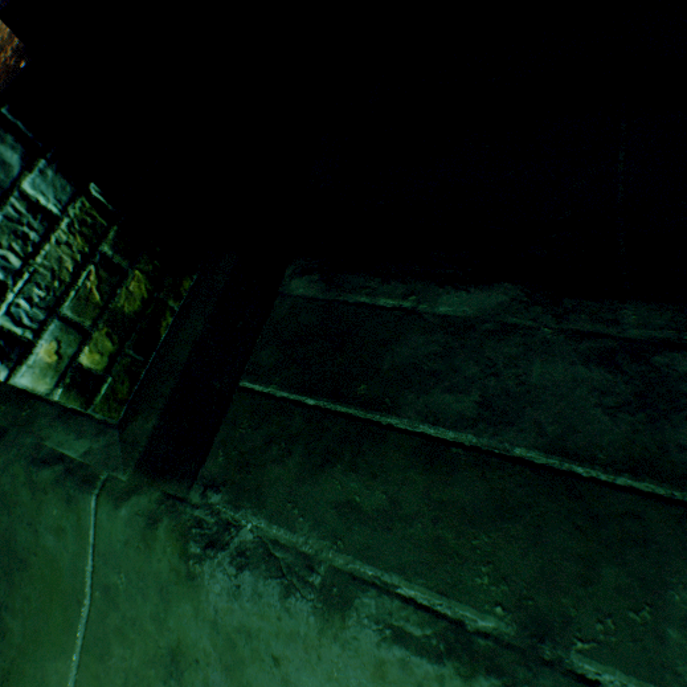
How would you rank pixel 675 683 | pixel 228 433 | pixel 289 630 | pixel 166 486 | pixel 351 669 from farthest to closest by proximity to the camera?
pixel 228 433 → pixel 166 486 → pixel 289 630 → pixel 351 669 → pixel 675 683

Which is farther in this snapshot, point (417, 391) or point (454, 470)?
point (417, 391)

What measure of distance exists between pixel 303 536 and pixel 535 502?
51 cm

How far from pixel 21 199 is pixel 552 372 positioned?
1.13 meters

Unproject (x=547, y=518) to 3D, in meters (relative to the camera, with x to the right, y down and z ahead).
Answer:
(0.40, 0.34, 0.86)

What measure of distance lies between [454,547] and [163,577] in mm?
757

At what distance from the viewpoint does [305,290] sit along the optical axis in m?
1.31

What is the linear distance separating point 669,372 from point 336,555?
805 mm

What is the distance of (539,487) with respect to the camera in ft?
2.92

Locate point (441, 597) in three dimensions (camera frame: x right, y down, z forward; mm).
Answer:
(191, 492, 868)

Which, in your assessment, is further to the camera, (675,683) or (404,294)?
(404,294)

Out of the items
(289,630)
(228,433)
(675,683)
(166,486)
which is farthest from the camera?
(228,433)

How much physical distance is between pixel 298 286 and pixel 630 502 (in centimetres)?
97

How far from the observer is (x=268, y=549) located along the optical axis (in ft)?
3.34

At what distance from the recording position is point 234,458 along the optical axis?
1.15 metres

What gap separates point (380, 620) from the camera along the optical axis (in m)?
0.89

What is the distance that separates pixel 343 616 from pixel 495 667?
293mm

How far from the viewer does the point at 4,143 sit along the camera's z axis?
71 centimetres

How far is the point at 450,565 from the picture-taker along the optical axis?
0.88 meters

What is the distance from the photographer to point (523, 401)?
97 centimetres

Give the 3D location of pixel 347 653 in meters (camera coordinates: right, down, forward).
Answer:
(0.01, 0.62, 0.91)

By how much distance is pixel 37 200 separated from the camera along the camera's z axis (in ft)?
2.53
